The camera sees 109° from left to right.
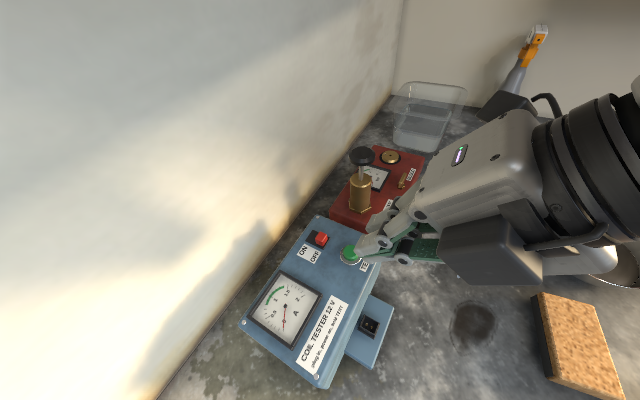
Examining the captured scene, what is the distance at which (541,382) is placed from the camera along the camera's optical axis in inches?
11.70

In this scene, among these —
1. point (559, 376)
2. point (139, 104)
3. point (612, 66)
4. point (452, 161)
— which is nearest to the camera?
point (452, 161)

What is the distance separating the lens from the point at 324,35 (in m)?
0.385

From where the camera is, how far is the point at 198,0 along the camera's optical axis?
209mm

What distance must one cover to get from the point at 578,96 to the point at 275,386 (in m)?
0.946

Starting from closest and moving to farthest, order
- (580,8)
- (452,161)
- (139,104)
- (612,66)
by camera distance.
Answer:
(452,161) < (139,104) < (580,8) < (612,66)

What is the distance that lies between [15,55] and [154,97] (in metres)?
0.076

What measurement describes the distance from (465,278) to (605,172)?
2.97 inches

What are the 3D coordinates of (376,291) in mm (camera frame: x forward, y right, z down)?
(392, 97, 157)

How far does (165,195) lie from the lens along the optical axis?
24.2 cm

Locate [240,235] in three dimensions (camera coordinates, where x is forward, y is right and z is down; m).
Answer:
(0.370, -0.129, 0.058)

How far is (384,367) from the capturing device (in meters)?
0.324

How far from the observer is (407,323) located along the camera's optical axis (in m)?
0.356

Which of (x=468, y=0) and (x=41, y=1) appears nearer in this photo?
(x=41, y=1)

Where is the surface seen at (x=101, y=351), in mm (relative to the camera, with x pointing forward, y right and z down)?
(239, -229, 159)

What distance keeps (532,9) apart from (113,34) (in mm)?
809

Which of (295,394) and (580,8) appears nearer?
(295,394)

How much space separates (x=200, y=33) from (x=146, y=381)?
42.6 cm

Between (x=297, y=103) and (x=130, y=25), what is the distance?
0.774 feet

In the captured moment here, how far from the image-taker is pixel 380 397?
30.4cm

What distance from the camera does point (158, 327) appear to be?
0.956 ft

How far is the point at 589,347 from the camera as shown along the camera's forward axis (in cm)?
29.3

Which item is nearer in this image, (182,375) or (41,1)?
(41,1)
